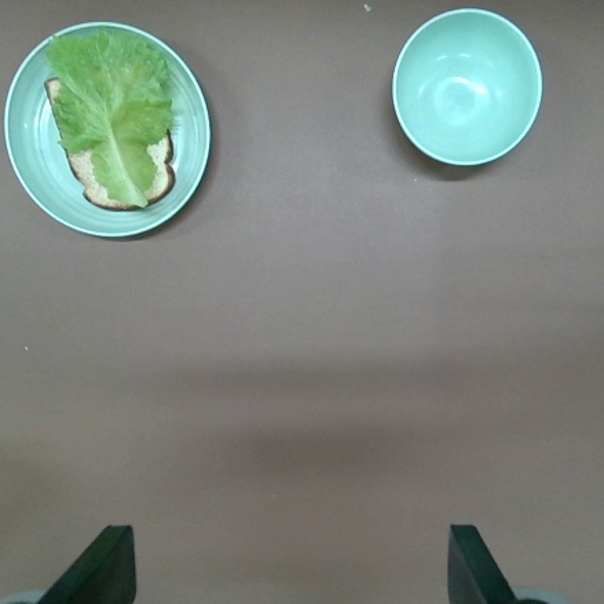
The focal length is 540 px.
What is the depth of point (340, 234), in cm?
54.9
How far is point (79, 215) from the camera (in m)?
0.539
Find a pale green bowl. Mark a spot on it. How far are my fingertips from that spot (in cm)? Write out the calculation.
Where the fingertips would meet: pixel (292, 537), depth ≈ 16.4 cm
Pale green bowl: pixel (467, 79), depth ≈ 51.3 cm
Ahead = object depth - fingertip depth = 51.3 - 16.4 = 34.9 cm
Right of the fingertips ≈ 14.7 cm
Down from the fingertips ≈ -31.1 cm
Straight-line distance = sqrt(ahead^2 + right^2 + down^2) = sqrt(34.9^2 + 14.7^2 + (-31.1)^2) = 49.0 cm
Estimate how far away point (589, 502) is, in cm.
58.8
